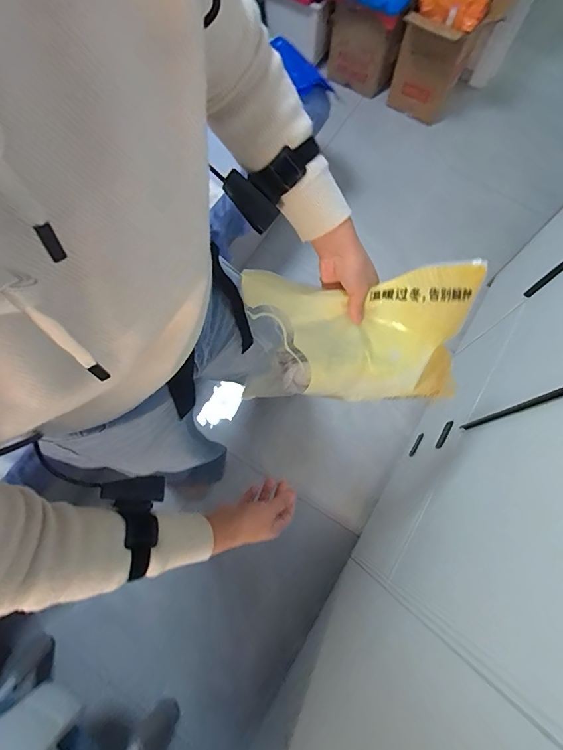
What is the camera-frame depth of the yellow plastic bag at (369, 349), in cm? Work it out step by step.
Edges: (241, 293), (483, 282)
Actual size across the view ≈ 34.5 cm
Size in pixels = √((483 − 241)² + (293 − 282)²) = 242 px
Focal length ≈ 400 px
Depth = focal length × actual size / size in pixels = 400 × 34.5 / 242 = 57.0 cm
